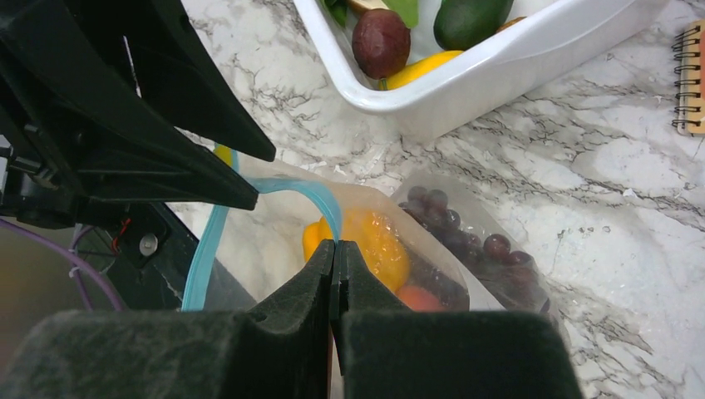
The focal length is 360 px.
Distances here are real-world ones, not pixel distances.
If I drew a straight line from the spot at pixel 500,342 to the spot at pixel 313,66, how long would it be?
Estimated: 460 millimeters.
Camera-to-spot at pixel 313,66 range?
Somewhere near 449 millimeters.
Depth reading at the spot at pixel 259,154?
That's 206 millimeters.
